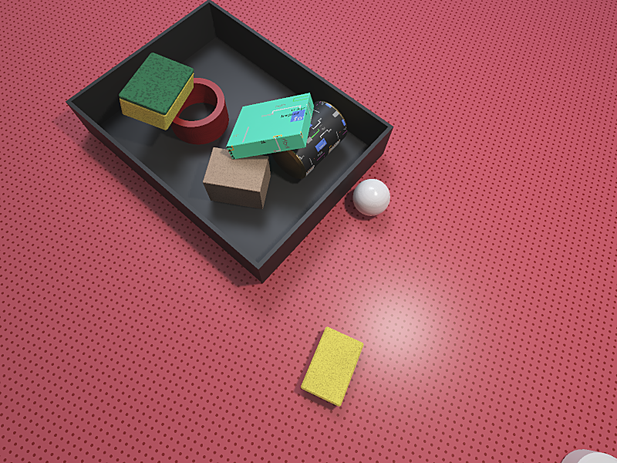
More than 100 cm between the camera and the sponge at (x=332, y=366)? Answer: No.
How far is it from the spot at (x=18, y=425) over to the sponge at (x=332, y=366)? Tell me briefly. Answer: That's roughly 40.7 cm.
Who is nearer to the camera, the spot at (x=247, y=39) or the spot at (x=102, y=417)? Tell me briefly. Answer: The closer one is the spot at (x=102, y=417).
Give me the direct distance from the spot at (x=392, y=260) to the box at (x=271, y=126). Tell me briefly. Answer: Roughly 26.7 cm.
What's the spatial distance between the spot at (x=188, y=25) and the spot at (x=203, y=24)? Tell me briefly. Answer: Close to 3.4 cm.
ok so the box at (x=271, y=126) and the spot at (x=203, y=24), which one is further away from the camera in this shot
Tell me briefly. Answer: The spot at (x=203, y=24) is further.
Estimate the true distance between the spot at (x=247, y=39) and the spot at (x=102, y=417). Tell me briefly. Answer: Roughly 62.2 cm in a straight line.
